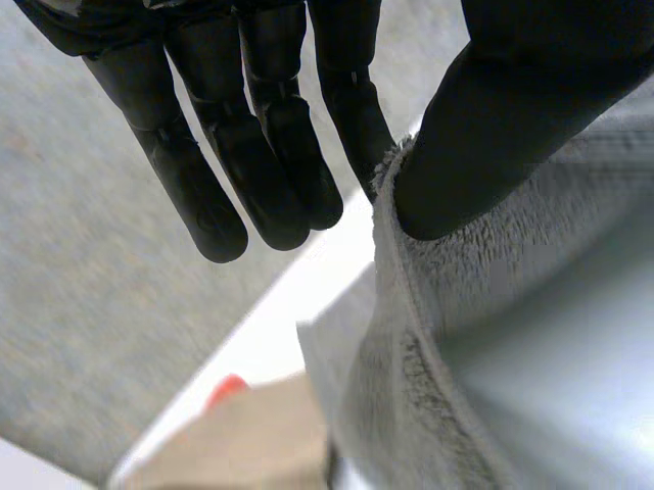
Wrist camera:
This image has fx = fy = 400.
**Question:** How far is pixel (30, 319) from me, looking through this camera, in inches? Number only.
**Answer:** 22.0

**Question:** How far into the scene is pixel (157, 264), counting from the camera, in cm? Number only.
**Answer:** 61.6

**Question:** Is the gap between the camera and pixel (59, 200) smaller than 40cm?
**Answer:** no

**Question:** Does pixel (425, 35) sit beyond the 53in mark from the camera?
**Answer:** no

